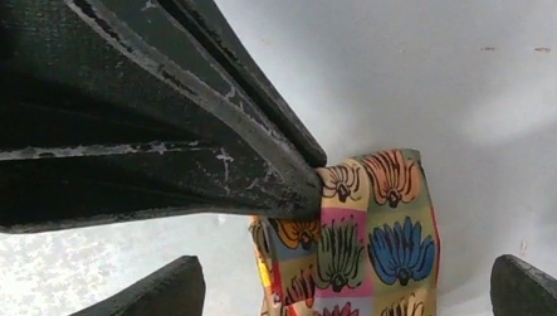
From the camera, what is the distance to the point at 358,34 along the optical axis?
16.2 cm

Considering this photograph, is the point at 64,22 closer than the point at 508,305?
Yes

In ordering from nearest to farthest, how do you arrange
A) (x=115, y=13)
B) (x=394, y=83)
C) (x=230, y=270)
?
(x=115, y=13) → (x=394, y=83) → (x=230, y=270)

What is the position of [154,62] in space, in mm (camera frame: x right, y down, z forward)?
(-21, -16, 98)

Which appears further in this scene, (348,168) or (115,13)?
(348,168)

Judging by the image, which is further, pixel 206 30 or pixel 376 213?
pixel 376 213

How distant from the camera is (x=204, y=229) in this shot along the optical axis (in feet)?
0.606

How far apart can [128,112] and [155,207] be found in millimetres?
27

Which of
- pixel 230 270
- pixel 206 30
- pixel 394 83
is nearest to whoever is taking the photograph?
pixel 206 30

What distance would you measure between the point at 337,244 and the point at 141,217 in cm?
4.8

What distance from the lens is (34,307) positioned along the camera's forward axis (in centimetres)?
21.1

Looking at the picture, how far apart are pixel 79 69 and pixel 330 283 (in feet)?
0.245

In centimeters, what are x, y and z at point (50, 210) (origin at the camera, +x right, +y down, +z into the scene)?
(-5.0, 1.2, 12.5)

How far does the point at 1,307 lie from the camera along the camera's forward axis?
216mm

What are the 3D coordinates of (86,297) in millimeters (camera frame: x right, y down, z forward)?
(-69, 51, 203)

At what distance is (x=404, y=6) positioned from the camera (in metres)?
0.157

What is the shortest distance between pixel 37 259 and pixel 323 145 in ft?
0.385

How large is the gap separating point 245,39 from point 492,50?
7.5 centimetres

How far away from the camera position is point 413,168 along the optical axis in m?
0.150

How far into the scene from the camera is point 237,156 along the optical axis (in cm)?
12.4

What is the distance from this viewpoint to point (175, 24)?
106 mm

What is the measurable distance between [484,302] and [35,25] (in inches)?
5.32

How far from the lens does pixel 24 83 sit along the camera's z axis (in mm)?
109
